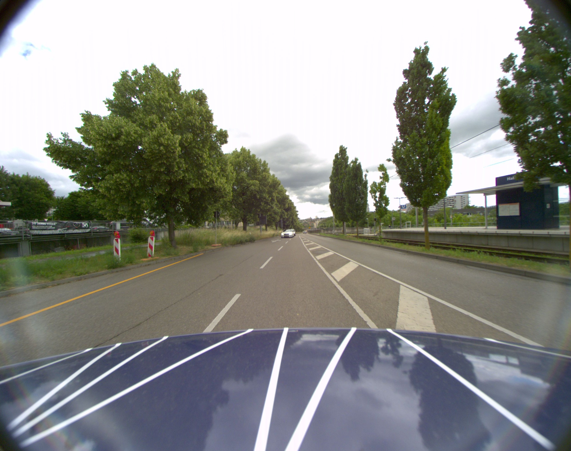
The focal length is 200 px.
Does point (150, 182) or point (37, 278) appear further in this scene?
point (150, 182)

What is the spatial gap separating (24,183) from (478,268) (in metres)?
72.7

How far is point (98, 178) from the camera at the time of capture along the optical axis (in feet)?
32.8

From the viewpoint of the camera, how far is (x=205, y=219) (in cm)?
1463

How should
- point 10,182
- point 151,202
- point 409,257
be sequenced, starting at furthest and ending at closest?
point 10,182 > point 151,202 > point 409,257

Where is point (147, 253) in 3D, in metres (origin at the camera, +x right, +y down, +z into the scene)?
(-8.19, 1.53, 11.82)

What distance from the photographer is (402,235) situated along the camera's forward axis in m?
23.5

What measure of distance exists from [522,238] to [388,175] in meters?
8.49

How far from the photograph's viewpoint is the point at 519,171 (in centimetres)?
598

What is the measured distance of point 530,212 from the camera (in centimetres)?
1244

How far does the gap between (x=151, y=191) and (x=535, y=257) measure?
67.9 ft

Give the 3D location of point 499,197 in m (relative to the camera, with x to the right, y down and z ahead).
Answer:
(14.95, -2.13, 14.09)

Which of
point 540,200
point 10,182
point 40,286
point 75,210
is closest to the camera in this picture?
point 40,286

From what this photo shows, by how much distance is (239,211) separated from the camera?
2438 centimetres

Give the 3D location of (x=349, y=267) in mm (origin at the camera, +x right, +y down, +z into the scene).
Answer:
(2505, 1614, 8060)

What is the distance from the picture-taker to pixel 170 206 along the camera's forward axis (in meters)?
13.3

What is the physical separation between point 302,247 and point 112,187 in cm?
1259

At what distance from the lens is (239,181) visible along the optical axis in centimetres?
2431

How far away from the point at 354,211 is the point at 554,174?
52.2 ft

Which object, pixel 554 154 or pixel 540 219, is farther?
pixel 540 219

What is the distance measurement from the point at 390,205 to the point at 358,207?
462 centimetres

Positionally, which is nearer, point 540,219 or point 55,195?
point 540,219

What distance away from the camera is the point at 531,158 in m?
5.64
